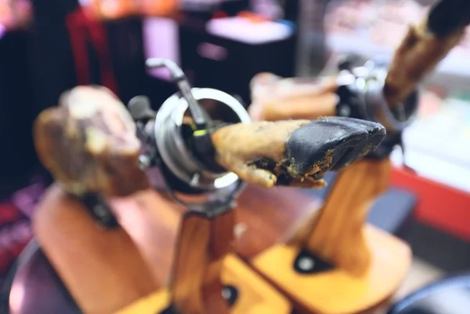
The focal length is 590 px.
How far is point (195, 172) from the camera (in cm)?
54.7
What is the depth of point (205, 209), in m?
0.572
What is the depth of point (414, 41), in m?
0.574
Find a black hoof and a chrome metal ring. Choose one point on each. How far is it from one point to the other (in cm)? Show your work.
Black hoof: pixel (332, 143), depth ≈ 41.2 cm
Chrome metal ring: pixel (178, 145), depth ≈ 53.2 cm
Difference in the image plane ≈ 11.9 cm
Depth difference = 53.2 - 41.2 = 12.0 cm
Straight-line distance = sqrt(difference in the image plane^2 + depth difference^2) = sqrt(11.9^2 + 12.0^2) = 16.9 cm
